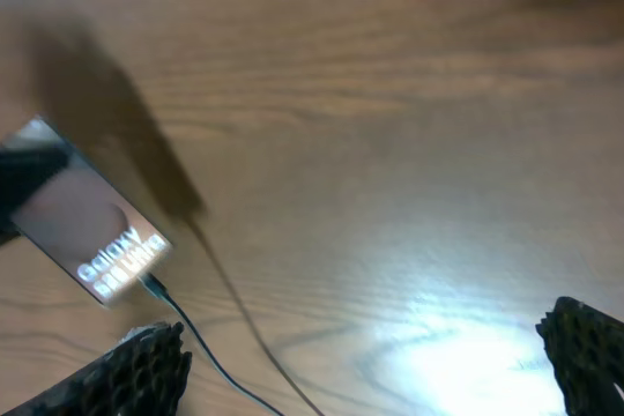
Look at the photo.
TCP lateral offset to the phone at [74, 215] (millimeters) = left 239
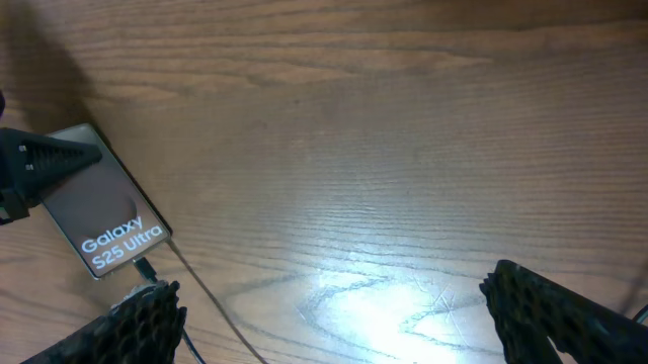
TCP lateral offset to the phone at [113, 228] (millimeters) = left 220
